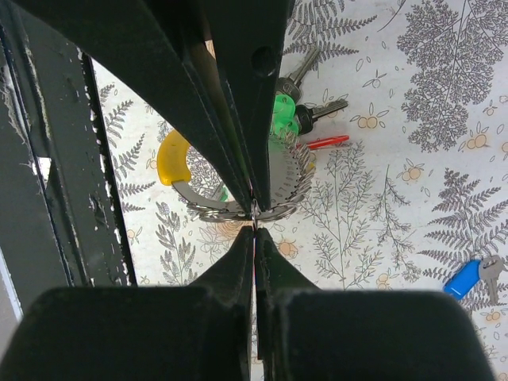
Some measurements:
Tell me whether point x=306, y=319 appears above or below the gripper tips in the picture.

below

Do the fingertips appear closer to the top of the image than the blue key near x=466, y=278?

yes

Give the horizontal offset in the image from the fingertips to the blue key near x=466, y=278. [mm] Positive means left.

-201

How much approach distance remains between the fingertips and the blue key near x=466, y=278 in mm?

46

